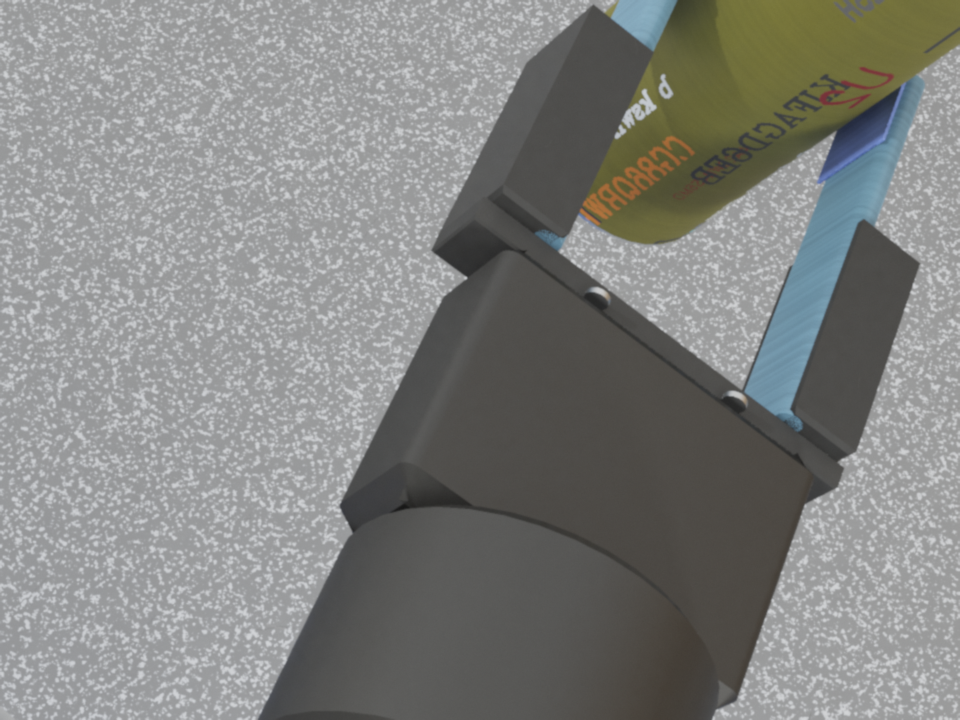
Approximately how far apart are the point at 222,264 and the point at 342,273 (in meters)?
0.092

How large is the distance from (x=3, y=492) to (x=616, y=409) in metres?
1.280

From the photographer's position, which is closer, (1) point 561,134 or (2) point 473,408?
(2) point 473,408

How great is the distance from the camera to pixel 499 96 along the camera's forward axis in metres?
1.911

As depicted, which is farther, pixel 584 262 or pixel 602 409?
pixel 584 262

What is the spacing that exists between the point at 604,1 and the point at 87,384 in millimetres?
578

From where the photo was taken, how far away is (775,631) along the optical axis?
1.653m

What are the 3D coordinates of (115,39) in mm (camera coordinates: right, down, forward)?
(-297, -261, 1902)

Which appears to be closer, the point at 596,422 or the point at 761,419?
the point at 596,422

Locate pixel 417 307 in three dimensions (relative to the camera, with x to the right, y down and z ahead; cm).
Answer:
(-4.8, -4.0, 178.1)

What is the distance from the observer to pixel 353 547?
1.308 ft

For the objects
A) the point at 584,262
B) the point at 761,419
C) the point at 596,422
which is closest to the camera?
the point at 596,422

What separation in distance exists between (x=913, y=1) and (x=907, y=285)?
0.193ft

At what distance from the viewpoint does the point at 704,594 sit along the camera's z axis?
41.9 centimetres

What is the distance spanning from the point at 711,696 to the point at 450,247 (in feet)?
0.328

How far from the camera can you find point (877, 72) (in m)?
0.481

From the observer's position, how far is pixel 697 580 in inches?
16.52

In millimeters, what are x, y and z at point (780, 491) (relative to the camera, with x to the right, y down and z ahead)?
(56, 25, 438)

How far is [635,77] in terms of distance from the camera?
1.510 feet

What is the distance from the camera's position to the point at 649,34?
18.45 inches

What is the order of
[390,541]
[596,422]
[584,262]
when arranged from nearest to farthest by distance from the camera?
[390,541] → [596,422] → [584,262]

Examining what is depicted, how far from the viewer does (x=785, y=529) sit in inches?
17.14

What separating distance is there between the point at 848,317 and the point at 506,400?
0.293 feet
